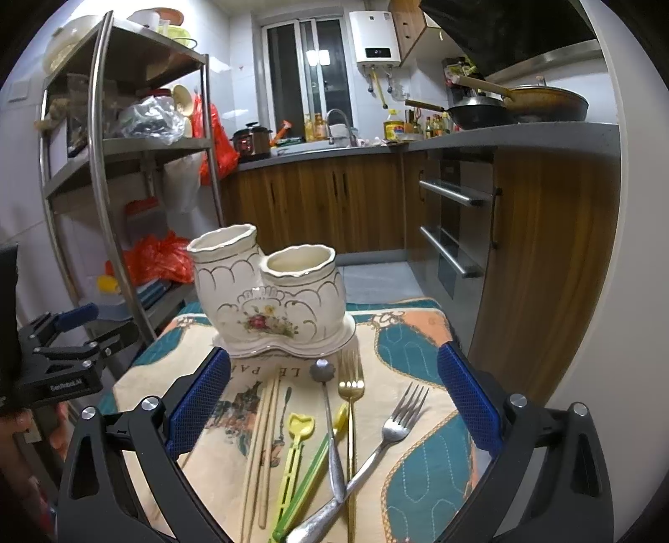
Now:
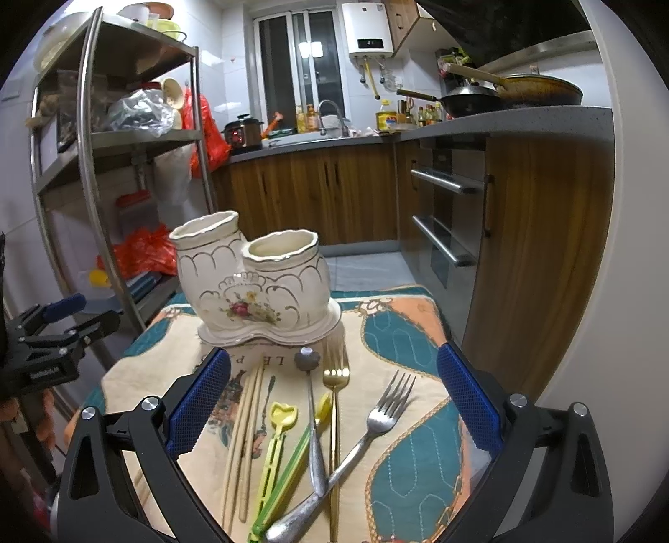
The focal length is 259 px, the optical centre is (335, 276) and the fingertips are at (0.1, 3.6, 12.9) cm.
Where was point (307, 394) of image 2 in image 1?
[324, 405]
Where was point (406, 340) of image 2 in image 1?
[417, 352]
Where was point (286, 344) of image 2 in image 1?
[302, 356]
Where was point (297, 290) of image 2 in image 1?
[315, 305]
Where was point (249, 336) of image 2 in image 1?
[265, 347]
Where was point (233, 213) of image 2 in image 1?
[251, 227]
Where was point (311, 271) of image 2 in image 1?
[329, 287]
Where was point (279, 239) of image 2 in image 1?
[296, 254]
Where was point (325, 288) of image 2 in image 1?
[341, 303]
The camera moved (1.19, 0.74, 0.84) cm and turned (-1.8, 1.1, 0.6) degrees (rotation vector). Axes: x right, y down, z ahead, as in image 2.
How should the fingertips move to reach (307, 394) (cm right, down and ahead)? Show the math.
In image 1: (324, 405)
Lens distortion: small
Corrected for the turn = (324, 405) rotated by (1.8, -1.1, -0.6) degrees = (321, 395)
Shift in x = 321 - 307 = 14 px
Pixels from centre = 321 - 335 = -14 px
Depth = (focal length · move right - pixels from centre · move ahead) / shift = (259 · 1.19 - (-14) · 0.84) / 14 = (308.21 - (-11.76)) / 14 = 319.97 / 14 = 22.9 cm
Right of the camera ≈ -2.6 cm
Down from the camera ≈ 11.4 cm
Offset = (right, down, depth) - fingertips = (-2.6, 11.4, 22.9) - (0.1, 3.6, 12.9) = (-2.7, 7.8, 10.0) cm
Would closing now pinch that exact spot? no
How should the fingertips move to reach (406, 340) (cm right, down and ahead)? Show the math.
In image 1: (417, 352)
Lens distortion: small
Corrected for the turn = (417, 352) rotated by (1.8, -1.1, -0.6) degrees = (412, 342)
Shift in x = 412 - 406 = 6 px, too small to triangulate
Depth by eye ≈ 27.9 cm
Right of the camera ≈ 8.0 cm
Down from the camera ≈ 7.3 cm
Offset = (right, down, depth) - fingertips = (8.0, 7.3, 27.9) - (0.1, 3.6, 12.9) = (7.9, 3.7, 15.0) cm
Would closing now pinch that exact spot? no
